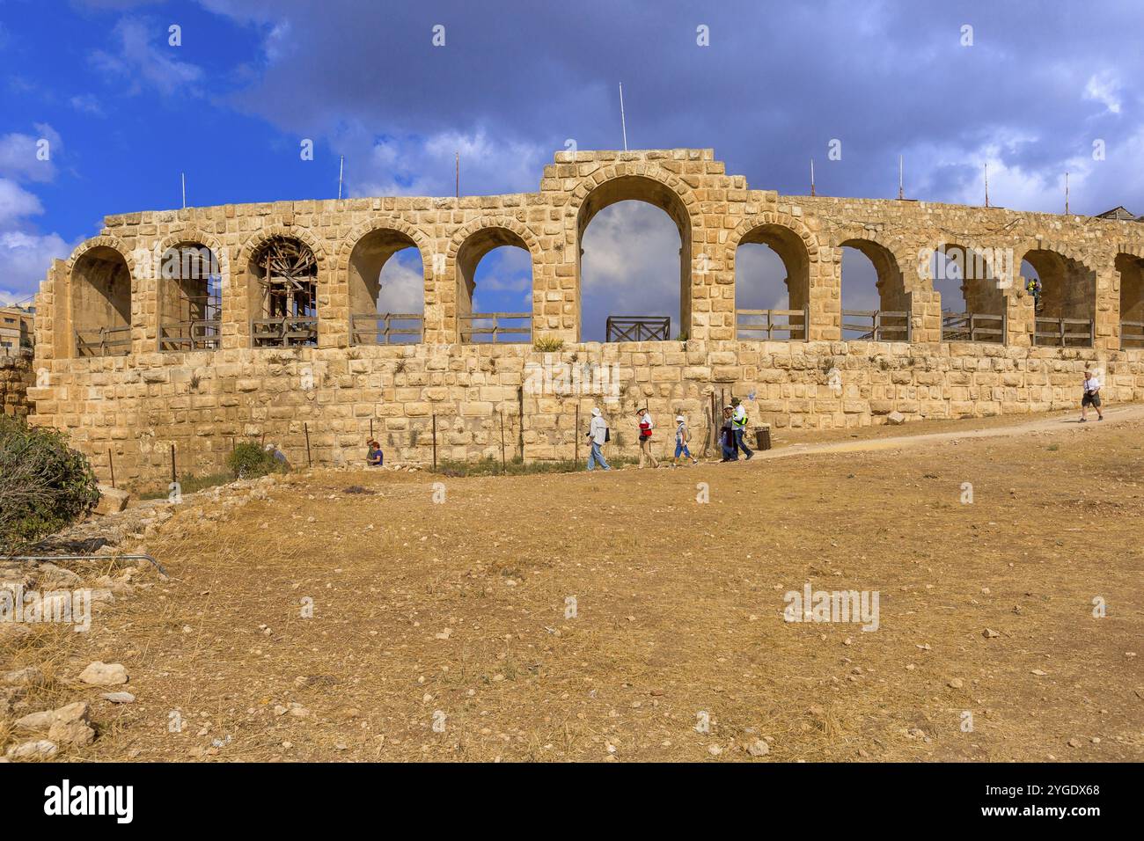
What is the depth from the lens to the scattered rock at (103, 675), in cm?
415.6
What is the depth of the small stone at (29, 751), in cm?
322.9
